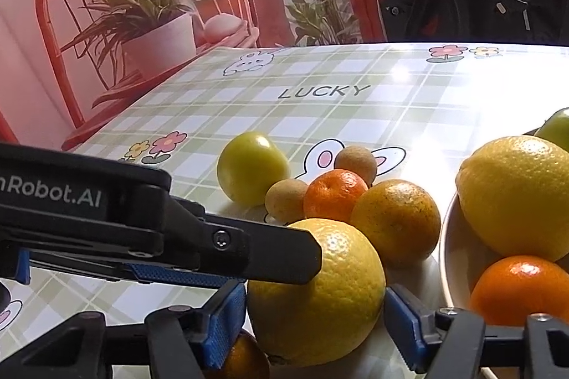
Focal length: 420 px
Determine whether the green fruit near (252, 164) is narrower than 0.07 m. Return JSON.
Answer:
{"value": true}
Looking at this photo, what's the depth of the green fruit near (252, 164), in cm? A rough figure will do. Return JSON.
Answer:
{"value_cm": 25}
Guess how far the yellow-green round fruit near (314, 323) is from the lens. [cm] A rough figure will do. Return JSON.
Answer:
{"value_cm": 13}
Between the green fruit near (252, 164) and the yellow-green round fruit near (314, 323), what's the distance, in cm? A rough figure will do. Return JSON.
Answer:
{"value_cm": 14}
